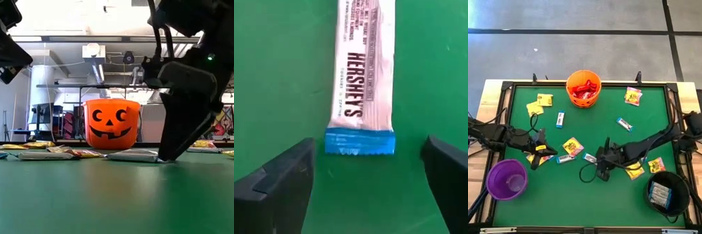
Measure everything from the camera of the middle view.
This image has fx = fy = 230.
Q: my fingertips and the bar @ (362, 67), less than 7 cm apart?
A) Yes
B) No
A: A)
